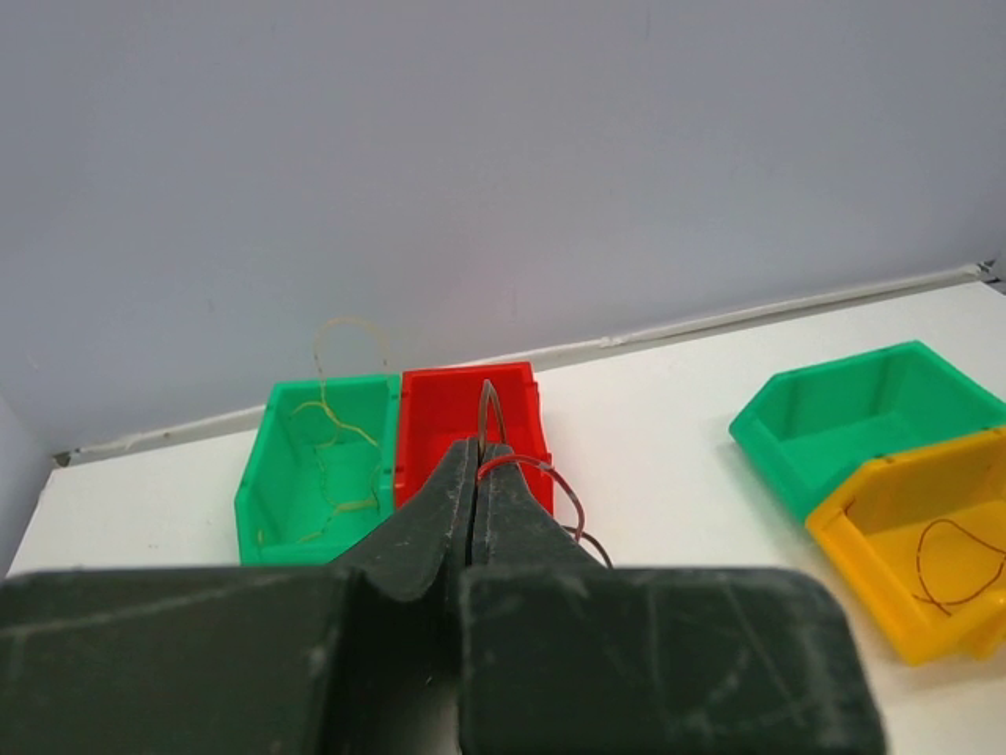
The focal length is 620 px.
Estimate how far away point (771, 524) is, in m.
0.51
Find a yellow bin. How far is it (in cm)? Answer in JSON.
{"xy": [914, 527], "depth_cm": 49.0}
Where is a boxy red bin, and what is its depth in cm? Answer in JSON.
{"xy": [437, 416], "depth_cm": 58.9}
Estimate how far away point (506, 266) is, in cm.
64.7
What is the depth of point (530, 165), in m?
0.58
